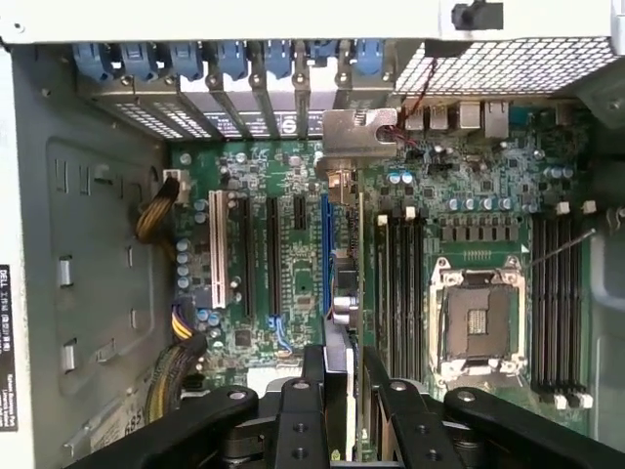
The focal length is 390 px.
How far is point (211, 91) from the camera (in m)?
0.18
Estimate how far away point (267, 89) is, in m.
0.18
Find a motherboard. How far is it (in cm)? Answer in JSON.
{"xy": [467, 307], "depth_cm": 29.5}
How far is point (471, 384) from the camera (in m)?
0.29
